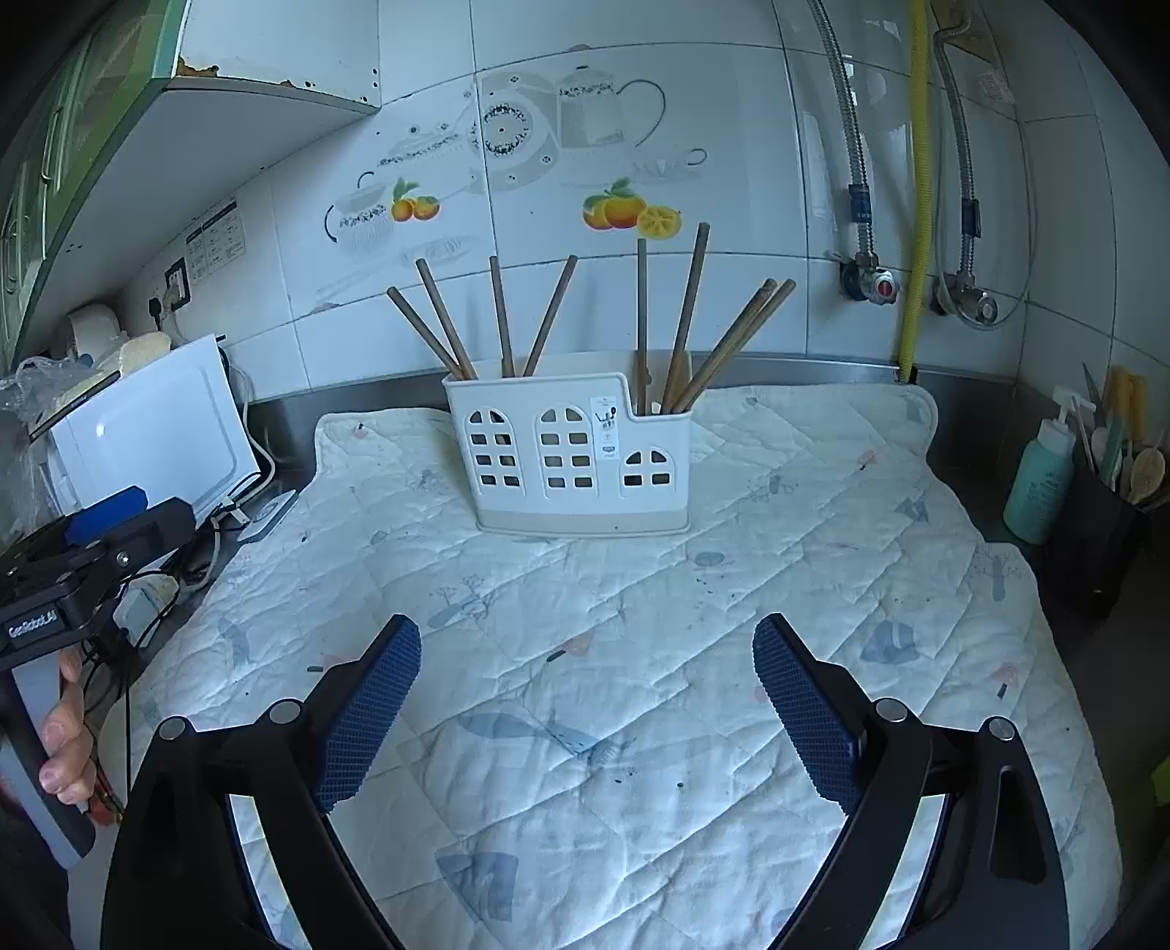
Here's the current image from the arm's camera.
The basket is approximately 0.19 meters in width.
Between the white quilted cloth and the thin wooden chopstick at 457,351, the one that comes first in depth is the white quilted cloth.
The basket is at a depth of 0.35 meters.
